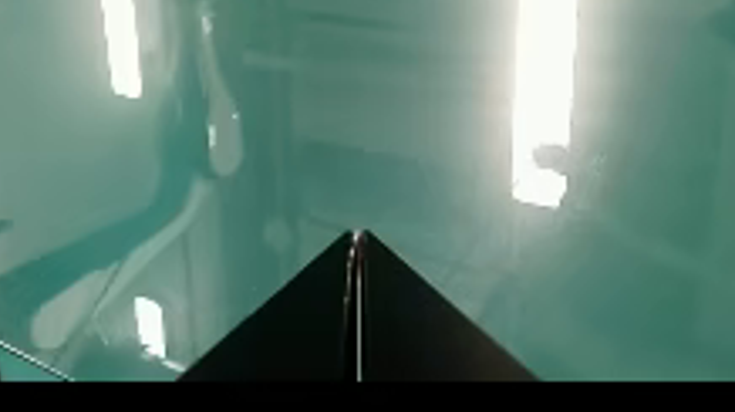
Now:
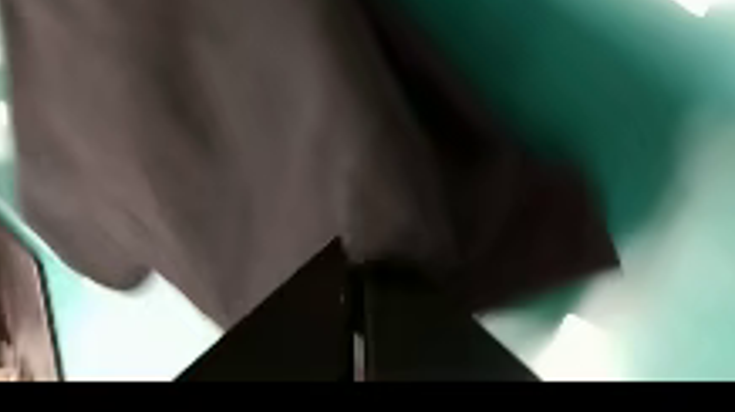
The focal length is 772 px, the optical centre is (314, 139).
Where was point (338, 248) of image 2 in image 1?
on the gripper
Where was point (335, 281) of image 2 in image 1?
on the gripper
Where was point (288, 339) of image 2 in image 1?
on the gripper
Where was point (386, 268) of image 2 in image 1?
on the gripper
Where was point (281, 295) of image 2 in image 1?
on the gripper
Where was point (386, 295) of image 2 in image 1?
on the gripper
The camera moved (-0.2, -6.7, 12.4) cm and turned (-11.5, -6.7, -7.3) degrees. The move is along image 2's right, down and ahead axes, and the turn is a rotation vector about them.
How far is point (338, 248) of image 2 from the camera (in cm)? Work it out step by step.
In image 1: it moves with the camera, so can't triangulate
Depth: about 15.6 cm
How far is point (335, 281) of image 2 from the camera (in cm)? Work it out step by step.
In image 1: it moves with the camera, so can't triangulate
Depth: about 13.9 cm
